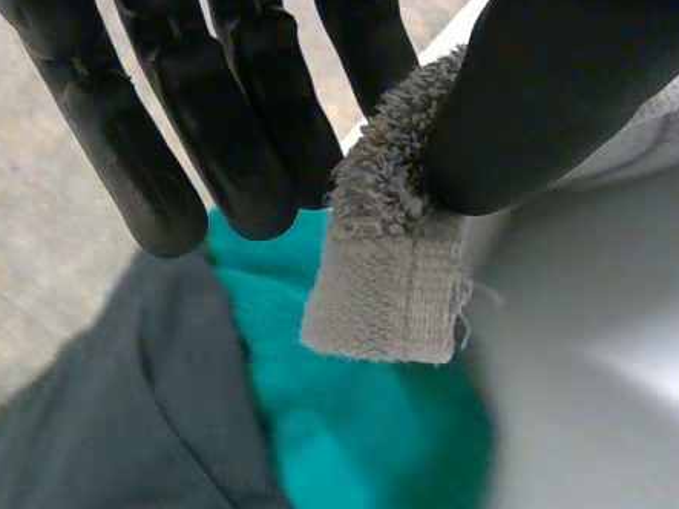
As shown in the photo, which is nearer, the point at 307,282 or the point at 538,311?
the point at 538,311

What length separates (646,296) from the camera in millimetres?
215

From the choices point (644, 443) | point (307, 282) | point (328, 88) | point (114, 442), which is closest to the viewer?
point (644, 443)

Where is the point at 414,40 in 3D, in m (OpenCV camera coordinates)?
(0.081, -0.232, 0.648)

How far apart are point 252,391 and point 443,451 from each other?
0.077 m

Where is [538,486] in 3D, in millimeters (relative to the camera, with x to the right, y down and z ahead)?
(65, 75, 197)

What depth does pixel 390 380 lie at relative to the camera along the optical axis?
23.5 centimetres

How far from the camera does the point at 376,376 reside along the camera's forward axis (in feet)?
0.775

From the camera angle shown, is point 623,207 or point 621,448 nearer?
point 621,448

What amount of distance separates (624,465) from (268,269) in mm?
186

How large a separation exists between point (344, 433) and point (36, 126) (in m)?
0.471

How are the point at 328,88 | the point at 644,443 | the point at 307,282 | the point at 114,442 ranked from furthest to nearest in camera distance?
the point at 328,88 > the point at 307,282 > the point at 114,442 > the point at 644,443

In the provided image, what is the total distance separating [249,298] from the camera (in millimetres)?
280

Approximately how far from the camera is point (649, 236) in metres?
0.232

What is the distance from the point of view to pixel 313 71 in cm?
62.4

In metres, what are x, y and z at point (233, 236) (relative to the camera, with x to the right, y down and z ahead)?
(-0.060, -0.010, 0.338)

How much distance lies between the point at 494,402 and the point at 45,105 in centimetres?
50.3

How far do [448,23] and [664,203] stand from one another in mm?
478

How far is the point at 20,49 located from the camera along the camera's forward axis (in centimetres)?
53.6

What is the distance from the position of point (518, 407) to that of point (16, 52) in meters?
0.534

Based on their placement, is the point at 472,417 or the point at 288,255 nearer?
the point at 472,417

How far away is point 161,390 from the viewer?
232 millimetres

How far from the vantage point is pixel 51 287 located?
23.30 inches
